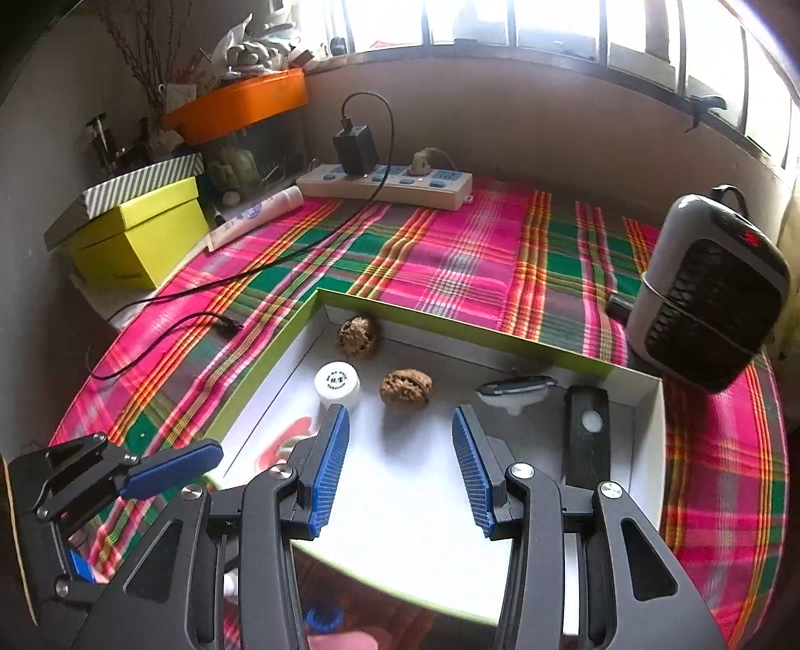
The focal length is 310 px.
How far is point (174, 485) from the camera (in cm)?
10.4
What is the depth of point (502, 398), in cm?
15.0
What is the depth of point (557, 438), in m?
0.157
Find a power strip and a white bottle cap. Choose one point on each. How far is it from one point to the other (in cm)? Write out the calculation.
Power strip: pixel (443, 190), depth ~ 33.0 cm
White bottle cap: pixel (337, 384), depth ~ 17.6 cm
Difference in the image plane ~ 21.7 cm
Depth difference = 33.0 - 17.6 = 15.4 cm
Straight-line distance = sqrt(difference in the image plane**2 + depth difference**2) = sqrt(21.7**2 + 15.4**2) = 26.6 cm
